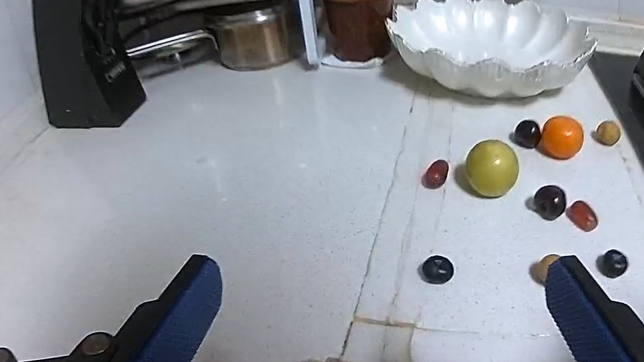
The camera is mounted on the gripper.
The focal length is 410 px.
[request] Picture a shutter sliding up over the image from the bottom. Which gets covered first: the knife block near (89, 80) or the green apple near (493, 167)?
[reply] the green apple
[request] Leave the rightmost of the two items and take the other. Which one gets taken, the knife block near (89, 80) or the green apple near (493, 167)?
[reply] the knife block
[request] Would the left-right distance between the green apple near (493, 167) and the knife block near (89, 80) start shrinking if the green apple near (493, 167) rolled toward the right of the picture?
[reply] no
[request] On a centred gripper, which side is a bumper pad against the scalloped bowl near (489, 46) least needed, right or left?
[reply] left
